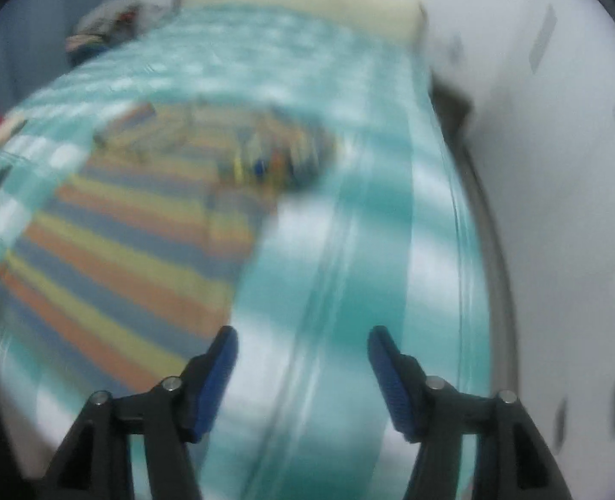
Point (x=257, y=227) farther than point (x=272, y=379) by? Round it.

8 centimeters

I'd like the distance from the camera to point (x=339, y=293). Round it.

27 centimeters

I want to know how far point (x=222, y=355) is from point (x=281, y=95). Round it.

56 centimeters

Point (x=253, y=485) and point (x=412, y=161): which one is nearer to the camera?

Point (x=253, y=485)

